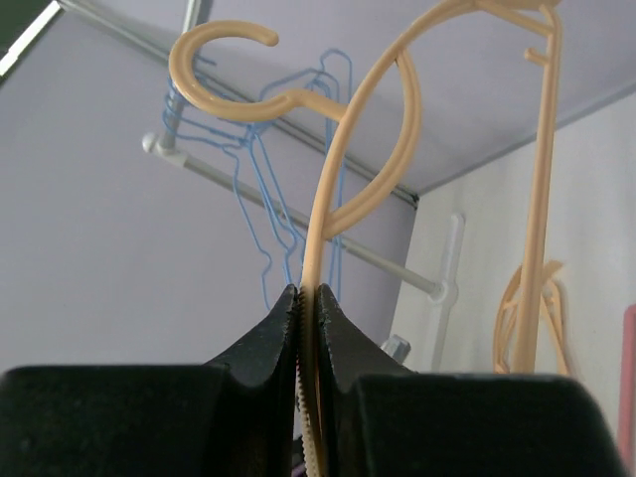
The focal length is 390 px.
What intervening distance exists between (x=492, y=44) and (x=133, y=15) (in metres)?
0.70

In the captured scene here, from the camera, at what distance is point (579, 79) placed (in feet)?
2.14

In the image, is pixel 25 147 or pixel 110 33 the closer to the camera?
pixel 25 147

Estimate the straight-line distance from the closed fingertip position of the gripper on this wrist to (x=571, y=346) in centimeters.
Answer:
52.9

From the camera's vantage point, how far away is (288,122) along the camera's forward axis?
0.97 meters

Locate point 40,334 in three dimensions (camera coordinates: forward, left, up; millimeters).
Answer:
(668, 483, -161)

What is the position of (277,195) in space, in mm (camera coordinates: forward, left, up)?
(921, 95, 110)

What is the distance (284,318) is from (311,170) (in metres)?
0.91

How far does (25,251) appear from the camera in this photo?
68.2cm

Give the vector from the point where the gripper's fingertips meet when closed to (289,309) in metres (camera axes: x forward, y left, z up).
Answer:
(-0.031, 0.005, 0.000)

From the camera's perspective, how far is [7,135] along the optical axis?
27.83 inches

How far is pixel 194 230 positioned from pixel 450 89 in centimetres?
59.1

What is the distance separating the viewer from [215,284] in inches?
32.41

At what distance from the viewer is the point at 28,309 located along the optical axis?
668 mm

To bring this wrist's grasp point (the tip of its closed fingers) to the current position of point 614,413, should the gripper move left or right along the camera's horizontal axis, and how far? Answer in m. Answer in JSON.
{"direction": "right", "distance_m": 0.351}

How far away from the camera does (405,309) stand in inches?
34.89

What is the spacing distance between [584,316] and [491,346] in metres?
0.15

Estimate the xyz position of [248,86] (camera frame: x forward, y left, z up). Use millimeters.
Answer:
(898, 160, 359)

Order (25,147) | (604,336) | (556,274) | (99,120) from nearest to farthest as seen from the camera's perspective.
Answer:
(604,336) < (556,274) < (25,147) < (99,120)

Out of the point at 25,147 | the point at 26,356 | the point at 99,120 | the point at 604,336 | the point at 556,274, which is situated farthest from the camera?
the point at 99,120

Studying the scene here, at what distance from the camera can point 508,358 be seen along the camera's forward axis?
0.60m

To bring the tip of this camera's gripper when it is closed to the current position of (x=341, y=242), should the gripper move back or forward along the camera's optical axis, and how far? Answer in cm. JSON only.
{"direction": "forward", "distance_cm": 53.4}

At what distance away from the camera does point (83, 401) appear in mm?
33

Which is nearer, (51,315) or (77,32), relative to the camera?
(51,315)

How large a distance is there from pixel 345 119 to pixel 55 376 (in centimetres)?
13.5

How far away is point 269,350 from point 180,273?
759 mm

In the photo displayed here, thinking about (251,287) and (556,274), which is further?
(251,287)
